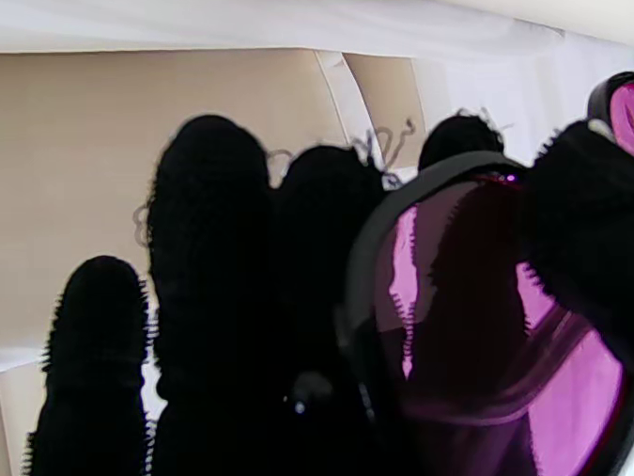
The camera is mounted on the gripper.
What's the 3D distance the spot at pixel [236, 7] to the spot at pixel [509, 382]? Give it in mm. 412 millimetres
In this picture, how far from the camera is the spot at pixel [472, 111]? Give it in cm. 59.9 centimetres
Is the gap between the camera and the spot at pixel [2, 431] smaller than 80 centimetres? Yes
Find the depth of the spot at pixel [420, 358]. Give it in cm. 8.8 centimetres
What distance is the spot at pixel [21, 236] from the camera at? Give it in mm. 366 millimetres
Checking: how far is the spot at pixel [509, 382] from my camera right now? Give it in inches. 3.6 inches
